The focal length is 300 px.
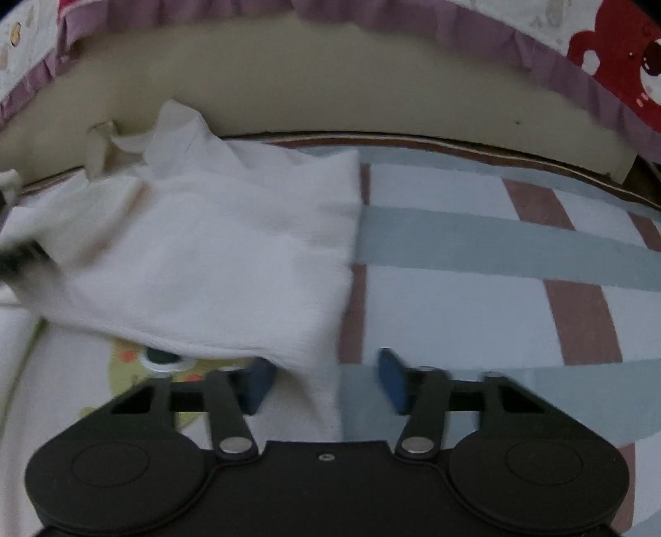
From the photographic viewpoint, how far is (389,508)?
0.042 metres

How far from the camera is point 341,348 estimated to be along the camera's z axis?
165 mm

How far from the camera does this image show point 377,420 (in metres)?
0.140

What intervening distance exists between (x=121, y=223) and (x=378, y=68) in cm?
27.7

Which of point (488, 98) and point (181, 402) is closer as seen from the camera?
point (181, 402)

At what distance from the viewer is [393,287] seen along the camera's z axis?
186 millimetres

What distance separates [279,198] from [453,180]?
0.152 m

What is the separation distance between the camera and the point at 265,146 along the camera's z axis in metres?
0.289

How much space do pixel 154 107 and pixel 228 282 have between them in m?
0.289

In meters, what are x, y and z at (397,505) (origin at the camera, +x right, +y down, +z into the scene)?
(0.012, 0.036, 0.042)

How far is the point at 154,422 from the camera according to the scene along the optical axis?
0.061 metres

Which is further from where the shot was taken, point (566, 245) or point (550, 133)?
point (550, 133)

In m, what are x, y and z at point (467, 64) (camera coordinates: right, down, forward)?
(0.135, -0.214, 0.216)

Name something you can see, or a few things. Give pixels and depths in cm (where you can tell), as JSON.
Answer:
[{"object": "purple-frilled white bear-print quilt", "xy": [612, 54]}, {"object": "white cotton garment", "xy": [215, 256], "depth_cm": 19.6}, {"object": "beige padded headboard", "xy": [331, 83], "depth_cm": 26.4}]

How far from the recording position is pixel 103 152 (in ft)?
1.014

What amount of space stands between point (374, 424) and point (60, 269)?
266mm

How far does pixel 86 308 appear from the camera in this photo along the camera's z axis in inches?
6.88

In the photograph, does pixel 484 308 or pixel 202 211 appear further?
pixel 202 211
